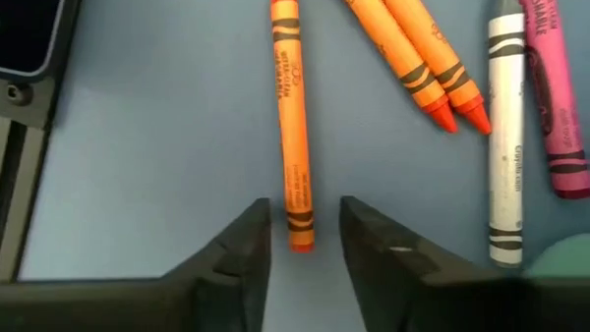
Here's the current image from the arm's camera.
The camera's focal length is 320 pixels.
In this wrist-camera shot, is the pink crayon at column 566, row 142 to the right or the left of the orange crayon at column 379, row 24?
Answer: right
Picture-wise, does getting the pink crayon at column 566, row 142 to the orange crayon at column 379, row 24 require moving it down or up?
Answer: up
